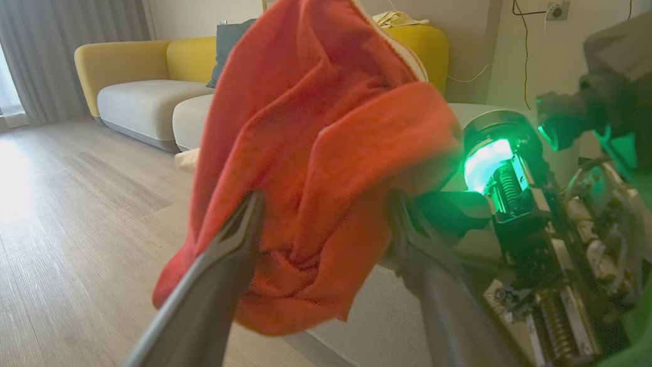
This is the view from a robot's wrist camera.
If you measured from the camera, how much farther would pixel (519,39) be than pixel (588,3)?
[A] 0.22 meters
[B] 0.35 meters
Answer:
[A]
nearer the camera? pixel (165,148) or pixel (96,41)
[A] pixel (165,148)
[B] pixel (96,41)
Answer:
[A]
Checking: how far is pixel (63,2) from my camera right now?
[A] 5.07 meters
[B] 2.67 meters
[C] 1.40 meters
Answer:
[B]
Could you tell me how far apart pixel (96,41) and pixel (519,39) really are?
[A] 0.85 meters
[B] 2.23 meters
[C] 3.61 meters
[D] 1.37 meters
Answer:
[C]
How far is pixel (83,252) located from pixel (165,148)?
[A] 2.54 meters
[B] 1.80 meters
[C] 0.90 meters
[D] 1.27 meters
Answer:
[C]
